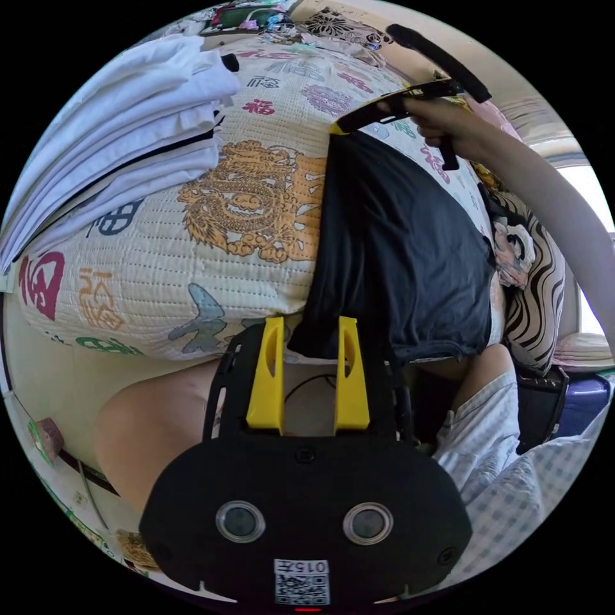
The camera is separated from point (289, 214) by six inches.
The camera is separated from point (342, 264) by six inches.
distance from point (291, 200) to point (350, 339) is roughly six inches
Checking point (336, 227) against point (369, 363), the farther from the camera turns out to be point (336, 227).
